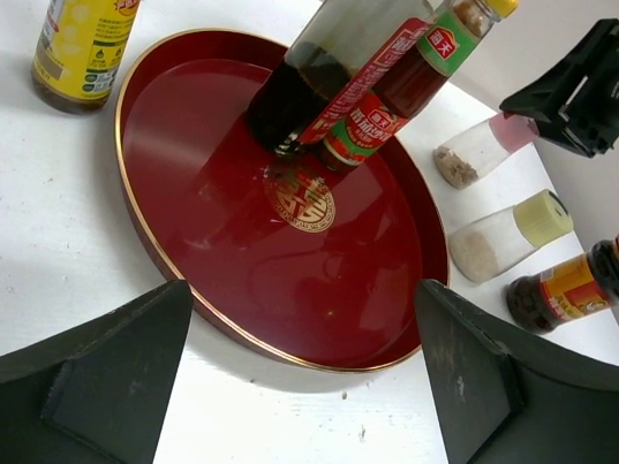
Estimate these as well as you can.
Camera-to-pixel column 57, row 176 range? I need it in cm. -> 25.7cm.
Could you tell me how far apart pixel column 155, row 120 and pixel column 240, row 184 really are? I need it in cm. -> 7.3cm.
Estimate depth: pixel column 240, row 184. I need it in cm. -> 33.4cm.
